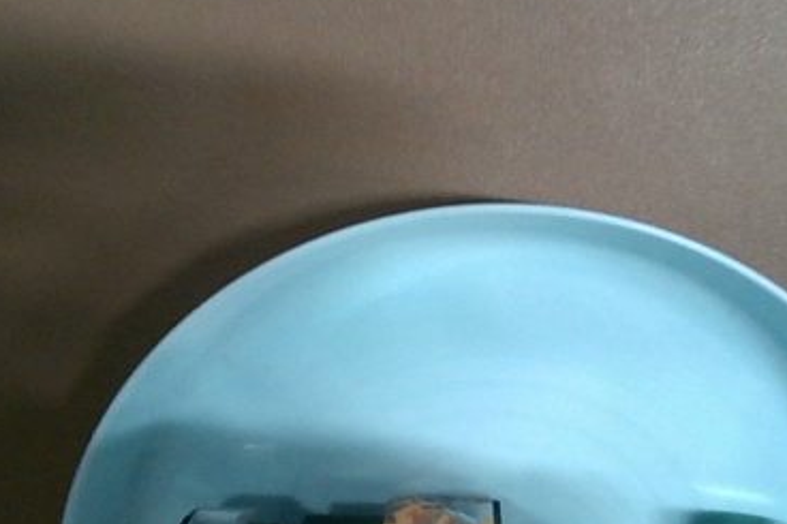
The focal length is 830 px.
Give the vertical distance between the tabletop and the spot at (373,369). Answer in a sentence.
Its height is 0.0 centimetres.
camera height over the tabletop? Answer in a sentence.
It's 16.8 centimetres up.
